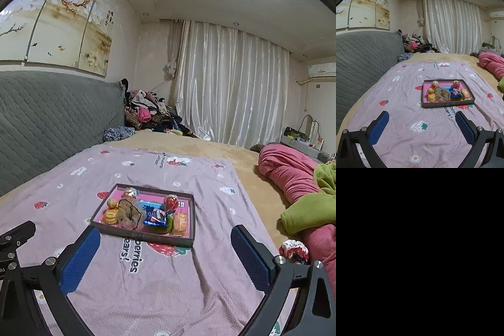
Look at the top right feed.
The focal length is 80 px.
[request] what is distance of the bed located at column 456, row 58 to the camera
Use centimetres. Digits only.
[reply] 123.1
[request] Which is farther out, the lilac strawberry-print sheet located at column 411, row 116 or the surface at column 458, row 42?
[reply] surface at column 458, row 42
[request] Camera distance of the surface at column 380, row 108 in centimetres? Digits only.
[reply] 40.0
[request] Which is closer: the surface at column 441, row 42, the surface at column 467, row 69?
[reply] surface at column 467, row 69
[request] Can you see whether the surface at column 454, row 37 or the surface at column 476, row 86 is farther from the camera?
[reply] surface at column 454, row 37
